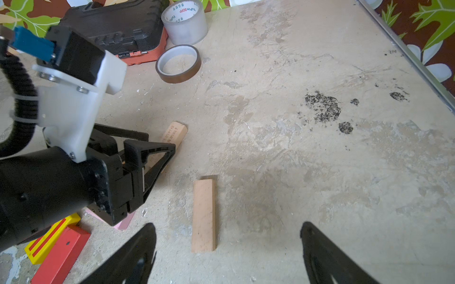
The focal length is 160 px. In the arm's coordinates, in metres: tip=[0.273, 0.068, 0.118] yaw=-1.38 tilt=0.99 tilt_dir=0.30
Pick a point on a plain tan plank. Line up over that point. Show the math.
Plain tan plank: at (204, 213)
Going straight down, the gripper lands at: (240, 234)
Gap right in the image ≈ -0.042 m
Gap up in the image ≈ 0.021 m
Image right, in the arm's axes = (cos(yaw), sin(yaw)) = (cos(-1.38), sin(-1.38)) = (0.190, -0.982)
Image up, in the arm's axes = (-sin(yaw), cos(yaw)) = (0.982, 0.190)
Move = gap right · image right + gap up · image up = -0.042 · (0.190, -0.982) + 0.021 · (0.982, 0.190) = (0.013, 0.045) m
Goal = tip + move = (0.273, 0.068) + (0.013, 0.045) = (0.286, 0.113) m
Length of the move = √(0.013² + 0.045²) = 0.047 m
Lined up before the move (within 0.02 m)? 0.047 ≥ 0.02, so no
